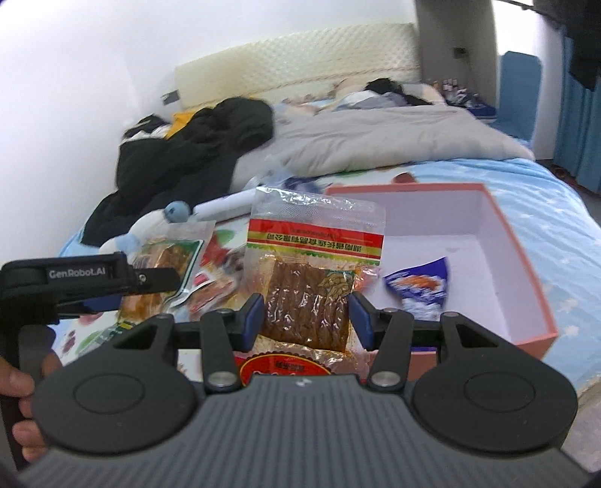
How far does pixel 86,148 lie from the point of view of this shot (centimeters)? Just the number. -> 131.4
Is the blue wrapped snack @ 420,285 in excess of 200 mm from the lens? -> yes
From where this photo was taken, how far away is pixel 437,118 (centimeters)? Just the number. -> 92.6
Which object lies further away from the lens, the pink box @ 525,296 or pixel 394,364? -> pink box @ 525,296
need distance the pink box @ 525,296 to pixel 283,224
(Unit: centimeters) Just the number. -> 32.2
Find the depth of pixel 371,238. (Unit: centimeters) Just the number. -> 14.7
